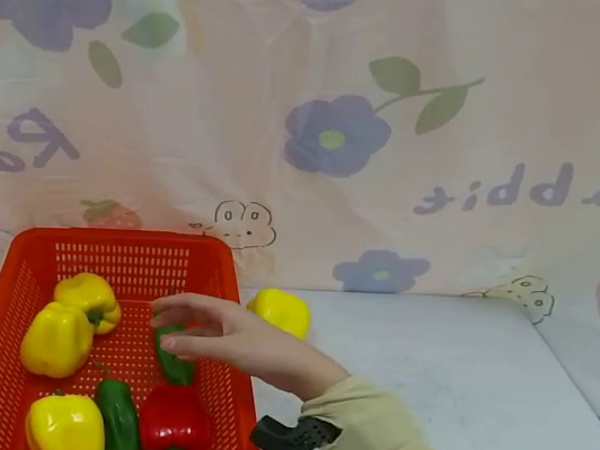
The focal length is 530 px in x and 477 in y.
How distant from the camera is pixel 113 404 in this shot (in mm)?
492

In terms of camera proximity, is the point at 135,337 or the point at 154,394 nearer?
the point at 154,394

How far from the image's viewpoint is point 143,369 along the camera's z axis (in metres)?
0.583

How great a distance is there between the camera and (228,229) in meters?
0.647

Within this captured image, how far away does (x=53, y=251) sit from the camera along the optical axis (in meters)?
0.605

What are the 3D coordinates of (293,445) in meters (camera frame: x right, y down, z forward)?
(-0.003, 0.187, 0.403)

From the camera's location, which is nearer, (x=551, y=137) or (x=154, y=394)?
(x=154, y=394)

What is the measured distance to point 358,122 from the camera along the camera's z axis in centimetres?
54.4

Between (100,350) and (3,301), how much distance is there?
0.472 ft

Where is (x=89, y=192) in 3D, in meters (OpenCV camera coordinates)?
(-0.235, -0.045, 0.572)

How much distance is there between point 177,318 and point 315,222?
23.1cm

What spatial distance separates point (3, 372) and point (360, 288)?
487 millimetres

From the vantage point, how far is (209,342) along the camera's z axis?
0.426 metres

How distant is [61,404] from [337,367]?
0.840ft

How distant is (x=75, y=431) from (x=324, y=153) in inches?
15.31

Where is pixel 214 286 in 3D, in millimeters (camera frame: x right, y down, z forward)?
(-97, 80, 617)

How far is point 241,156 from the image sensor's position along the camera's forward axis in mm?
565

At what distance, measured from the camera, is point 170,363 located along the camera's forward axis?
1.833 ft

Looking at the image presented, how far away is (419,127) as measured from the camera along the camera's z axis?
22.03 inches

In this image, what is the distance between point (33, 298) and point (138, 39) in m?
0.352
